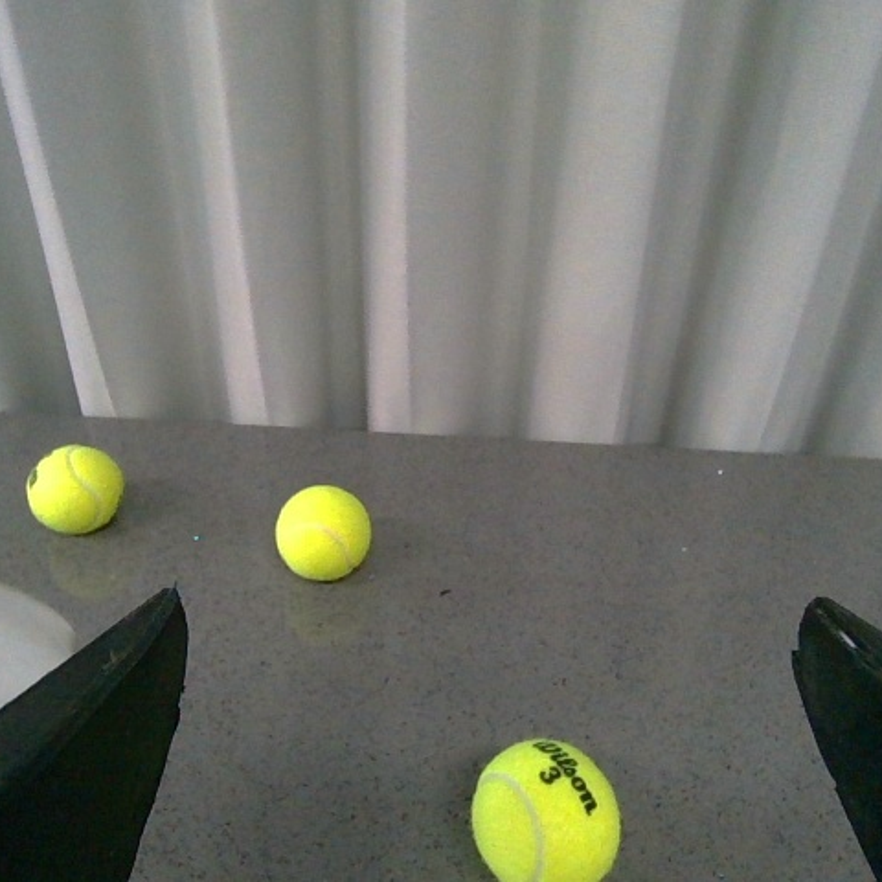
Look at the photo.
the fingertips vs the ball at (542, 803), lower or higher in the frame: higher
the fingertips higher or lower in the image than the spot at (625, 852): higher
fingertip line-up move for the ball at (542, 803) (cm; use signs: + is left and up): -4.6, -22.6
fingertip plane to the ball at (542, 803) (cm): 12.4
